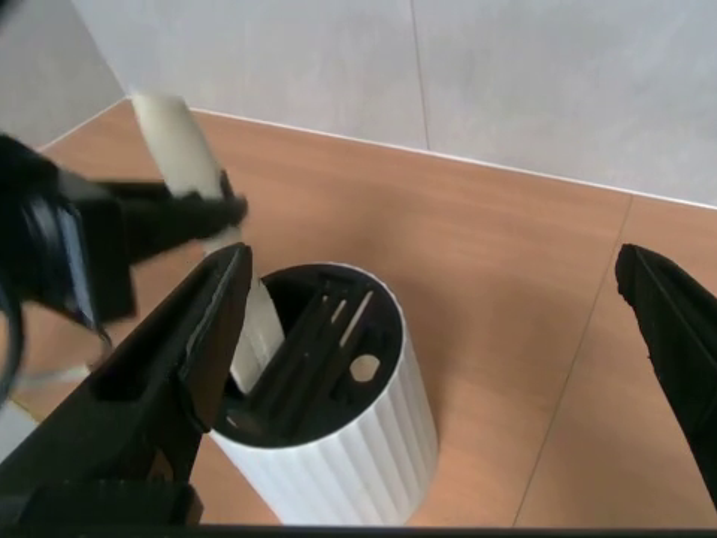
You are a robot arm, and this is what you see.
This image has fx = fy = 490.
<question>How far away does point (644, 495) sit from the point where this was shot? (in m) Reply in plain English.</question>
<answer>Relative to the camera, point (644, 495) sits at a depth of 0.385 metres.</answer>
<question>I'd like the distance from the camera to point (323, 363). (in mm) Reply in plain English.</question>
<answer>From the lens, point (323, 363) is about 317 millimetres away.</answer>
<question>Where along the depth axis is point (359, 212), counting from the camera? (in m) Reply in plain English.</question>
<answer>The camera sees point (359, 212) at a depth of 0.732 metres.</answer>
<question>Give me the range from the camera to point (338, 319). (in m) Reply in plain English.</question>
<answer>From where the picture was taken, point (338, 319) is about 0.337 metres away.</answer>
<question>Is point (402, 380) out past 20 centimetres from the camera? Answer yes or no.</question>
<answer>Yes</answer>
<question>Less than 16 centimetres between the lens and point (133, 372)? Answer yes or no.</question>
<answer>Yes</answer>
